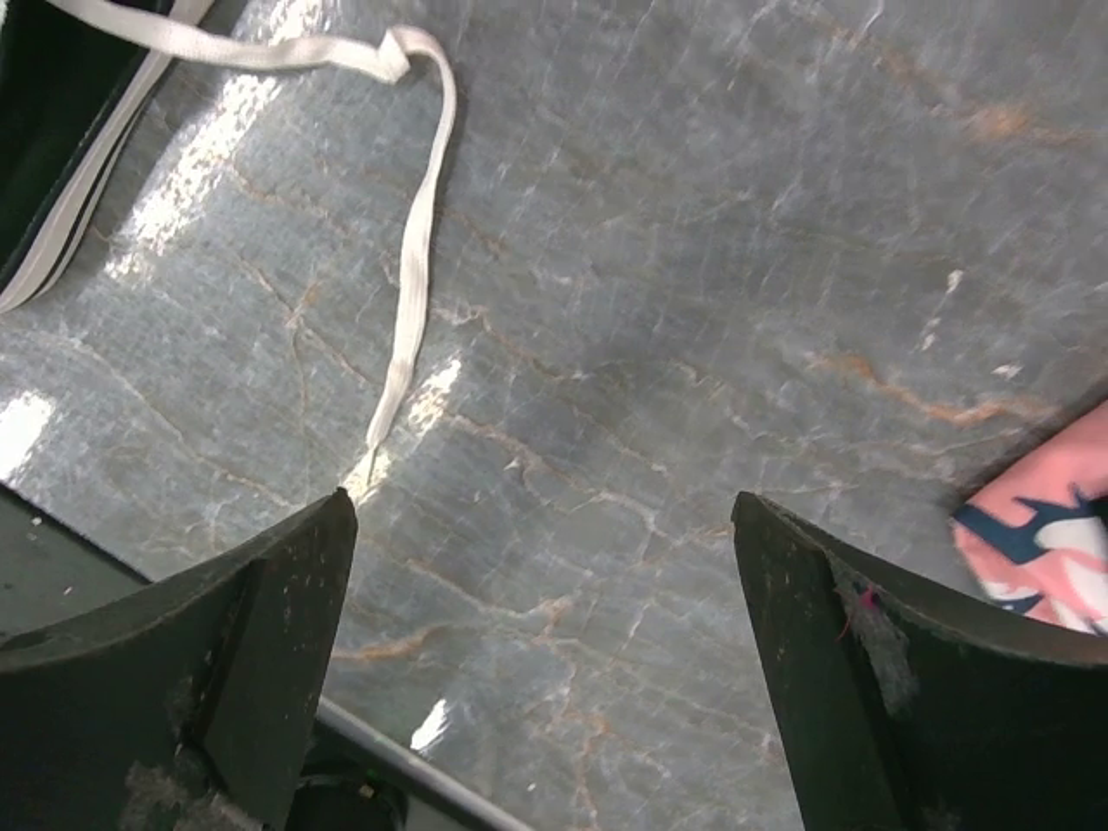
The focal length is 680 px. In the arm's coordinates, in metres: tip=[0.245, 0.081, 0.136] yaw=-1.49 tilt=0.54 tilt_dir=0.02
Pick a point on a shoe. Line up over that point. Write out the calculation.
Shoe: at (82, 61)
Where the gripper would land: (532, 368)
Offset right in the image ≈ -0.131 m
Offset up in the image ≈ 0.103 m
Image right, in the arm's axes = (cos(yaw), sin(yaw)) = (cos(-1.49), sin(-1.49)) = (0.081, -0.997)
Image up, in the arm's axes = (-sin(yaw), cos(yaw)) = (0.997, 0.081)
Move = offset right · image right + offset up · image up = -0.131 · (0.081, -0.997) + 0.103 · (0.997, 0.081) = (0.092, 0.139) m
Target = tip + move = (0.245, 0.081) + (0.092, 0.139) = (0.337, 0.220) m
Length of the move = √(0.092² + 0.139²) = 0.167 m
Already lined up (within 0.02 m)? 0.167 ≥ 0.02, so no
